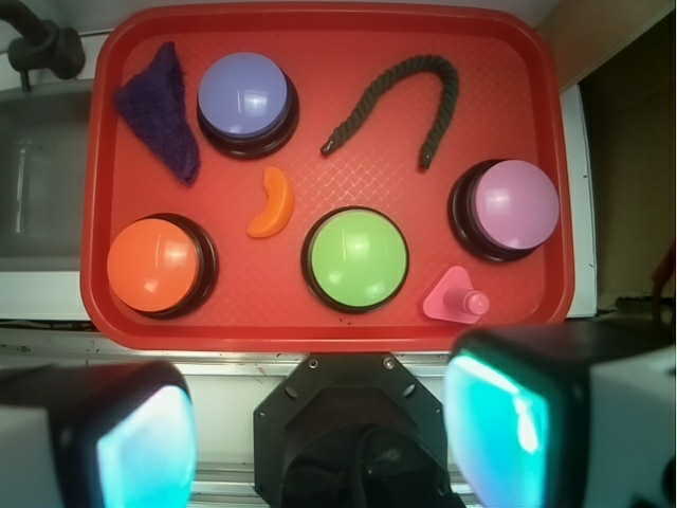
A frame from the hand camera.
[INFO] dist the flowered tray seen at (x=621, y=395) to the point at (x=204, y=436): not found
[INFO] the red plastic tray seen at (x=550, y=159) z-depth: 289 mm
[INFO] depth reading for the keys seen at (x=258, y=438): no keys in view
